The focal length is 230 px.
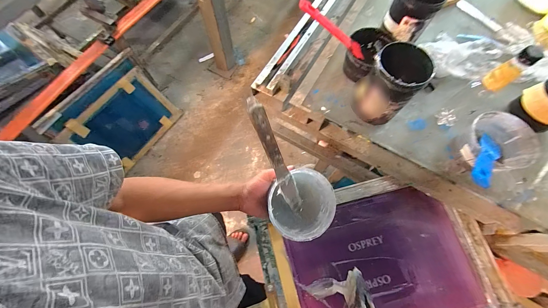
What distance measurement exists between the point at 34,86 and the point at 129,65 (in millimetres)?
393

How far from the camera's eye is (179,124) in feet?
4.84

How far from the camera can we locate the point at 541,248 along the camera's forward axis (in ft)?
1.59

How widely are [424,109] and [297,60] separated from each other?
35.4 cm

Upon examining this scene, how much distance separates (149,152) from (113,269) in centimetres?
130.4

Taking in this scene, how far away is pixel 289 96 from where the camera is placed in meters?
0.64

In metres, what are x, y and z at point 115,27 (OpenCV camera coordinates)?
(-0.650, -0.517, 0.959)

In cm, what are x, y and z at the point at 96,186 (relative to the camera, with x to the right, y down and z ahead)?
(-22.8, 4.1, 30.0)

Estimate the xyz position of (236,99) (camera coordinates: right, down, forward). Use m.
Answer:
(-0.256, -0.374, 1.596)

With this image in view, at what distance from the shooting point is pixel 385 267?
23.23 inches

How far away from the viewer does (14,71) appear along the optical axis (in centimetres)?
102.6

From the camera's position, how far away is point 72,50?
1.22 m

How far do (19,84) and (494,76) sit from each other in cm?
163.4

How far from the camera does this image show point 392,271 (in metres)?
0.59

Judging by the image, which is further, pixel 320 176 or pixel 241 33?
pixel 241 33

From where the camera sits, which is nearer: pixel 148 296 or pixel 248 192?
pixel 148 296

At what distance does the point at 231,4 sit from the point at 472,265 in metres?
2.14

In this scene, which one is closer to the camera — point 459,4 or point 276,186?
point 276,186

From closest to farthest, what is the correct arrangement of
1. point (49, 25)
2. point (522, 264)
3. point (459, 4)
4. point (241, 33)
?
point (522, 264), point (459, 4), point (49, 25), point (241, 33)

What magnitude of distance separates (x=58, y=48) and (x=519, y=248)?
1.94 m

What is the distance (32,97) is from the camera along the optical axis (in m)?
1.02

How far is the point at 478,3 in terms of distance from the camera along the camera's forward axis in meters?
0.72

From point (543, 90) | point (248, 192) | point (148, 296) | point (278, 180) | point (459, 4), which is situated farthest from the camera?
point (459, 4)
